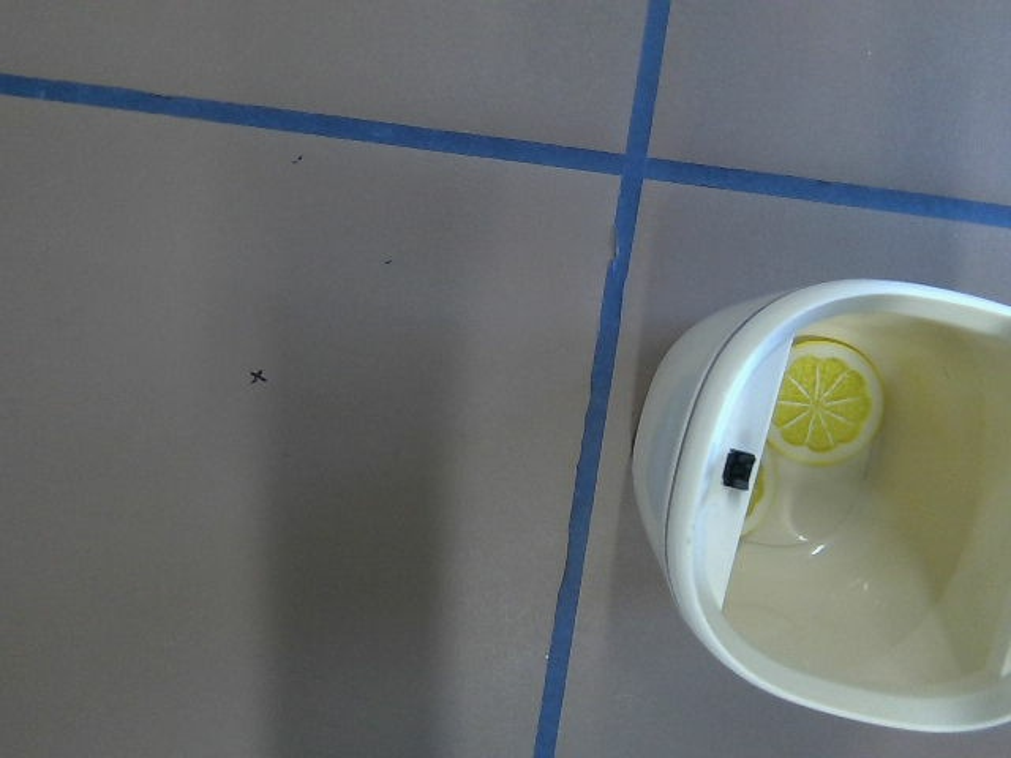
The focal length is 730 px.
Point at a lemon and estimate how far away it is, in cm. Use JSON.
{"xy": [826, 414], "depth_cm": 34.4}
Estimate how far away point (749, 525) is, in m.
0.351
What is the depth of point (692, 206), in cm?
34.4
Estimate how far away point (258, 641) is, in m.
0.368
